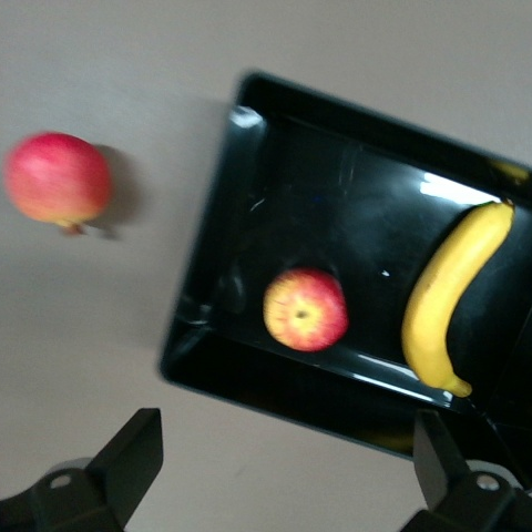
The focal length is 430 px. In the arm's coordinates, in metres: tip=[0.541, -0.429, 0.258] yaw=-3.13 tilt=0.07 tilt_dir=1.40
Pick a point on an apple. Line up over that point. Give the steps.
Apple: pixel (305, 315)
Spot straight below the gripper: (305, 310)
Gap right in the image ≈ 0.000 m
Gap up in the image ≈ -0.004 m
Image right, in the arm's axes = (cos(yaw), sin(yaw)) = (cos(-3.13), sin(-3.13)) = (-1.000, -0.012)
Image up, in the arm's axes = (-sin(yaw), cos(yaw)) = (0.012, -1.000)
Move = gap right × image right + gap up × image up = 0.000 × (-1.000, -0.012) + (-0.004) × (0.012, -1.000) = (0.000, 0.004) m
Goal = tip + move = (0.541, -0.429) + (0.000, 0.004) = (0.541, -0.425) m
Length of the move = √(0.000² + 0.004²) = 0.004 m
Lined up to begin with (within 0.02 m)? 0.004 < 0.02, so yes
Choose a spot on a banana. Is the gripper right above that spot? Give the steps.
Banana: pixel (480, 233)
Spot straight below the gripper: (305, 310)
Gap right in the image ≈ 0.151 m
Gap up in the image ≈ 0.059 m
Image right, in the arm's axes = (cos(yaw), sin(yaw)) = (cos(-3.13), sin(-3.13)) = (-1.000, -0.012)
Image up, in the arm's axes = (-sin(yaw), cos(yaw)) = (0.012, -1.000)
Move = gap right × image right + gap up × image up = 0.151 × (-1.000, -0.012) + 0.059 × (0.012, -1.000) = (-0.150, -0.061) m
Goal = tip + move = (0.541, -0.429) + (-0.150, -0.061) = (0.391, -0.490) m
Length of the move = √((-0.150)² + (-0.061)²) = 0.162 m
Lined up (within 0.02 m)? 0.162 ≥ 0.02, so no
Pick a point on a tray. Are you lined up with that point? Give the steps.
Tray: pixel (329, 185)
Spot straight below the gripper: (305, 310)
Gap right in the image ≈ 0.023 m
Gap up in the image ≈ 0.103 m
Image right, in the arm's axes = (cos(yaw), sin(yaw)) = (cos(-3.13), sin(-3.13)) = (-1.000, -0.012)
Image up, in the arm's axes = (-sin(yaw), cos(yaw)) = (0.012, -1.000)
Move = gap right × image right + gap up × image up = 0.023 × (-1.000, -0.012) + 0.103 × (0.012, -1.000) = (-0.022, -0.103) m
Goal = tip + move = (0.541, -0.429) + (-0.022, -0.103) = (0.519, -0.532) m
Length of the move = √((-0.022)² + (-0.103)²) = 0.105 m
Lined up (within 0.02 m)? 0.105 ≥ 0.02, so no
